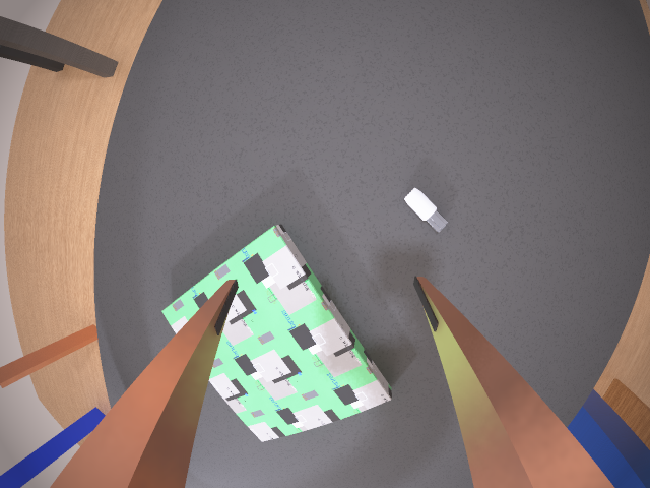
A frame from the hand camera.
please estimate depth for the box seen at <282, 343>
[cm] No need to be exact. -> 24 centimeters
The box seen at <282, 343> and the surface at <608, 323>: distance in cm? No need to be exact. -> 38 centimeters
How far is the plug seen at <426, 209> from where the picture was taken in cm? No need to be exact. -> 21 centimeters
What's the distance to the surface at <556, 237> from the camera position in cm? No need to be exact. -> 20 centimeters
